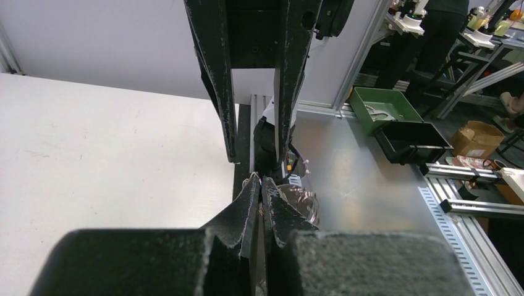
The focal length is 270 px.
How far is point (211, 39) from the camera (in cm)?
14.0
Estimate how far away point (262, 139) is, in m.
0.62
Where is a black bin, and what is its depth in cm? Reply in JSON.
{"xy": [415, 134], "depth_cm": 81.9}
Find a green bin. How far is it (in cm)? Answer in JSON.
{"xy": [388, 105], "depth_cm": 98.0}
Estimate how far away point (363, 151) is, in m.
0.78
